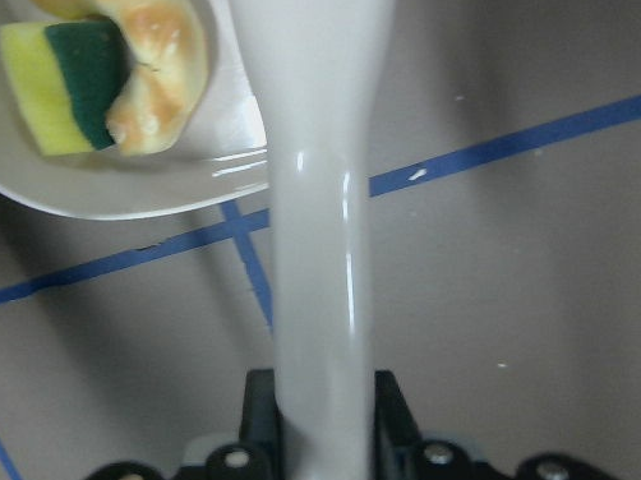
Operator: Looking at the sponge seen at (x=67, y=68), how wide is it? (in millimetres) Roughly is fine. Say it as you would aloud.
Robot: Forty-nine millimetres.
Operator: Say the depth of the sponge seen at (x=67, y=68). (in millimetres) Roughly is fine. Say it as you would aloud.
Robot: Two hundred fifty-eight millimetres.
